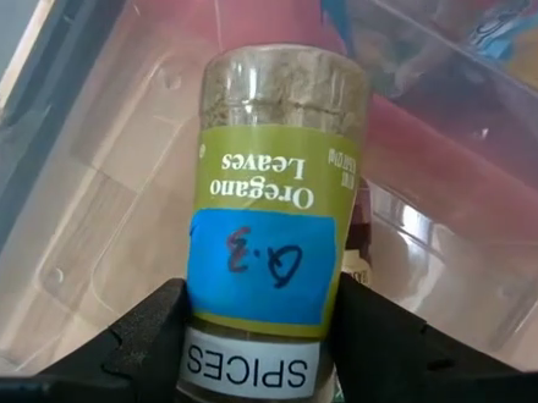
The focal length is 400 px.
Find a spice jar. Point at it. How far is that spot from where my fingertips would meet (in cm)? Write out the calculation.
Where the fingertips would meet: at (251, 293), depth ≈ 11.0 cm
Spice jar: at (286, 90), depth ≈ 8.5 cm
Forward = object depth - fingertip depth = 8.5 - 11.0 = -2.5 cm
Right of the fingertips ≈ 0.5 cm
Down from the fingertips ≈ -4.8 cm
Straight-line distance = √(forward² + right² + down²) = √((-2.5)² + 0.5² + (-4.8)²) = 5.4 cm
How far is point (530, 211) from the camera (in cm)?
17.0
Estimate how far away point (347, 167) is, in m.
0.090
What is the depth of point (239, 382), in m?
0.082
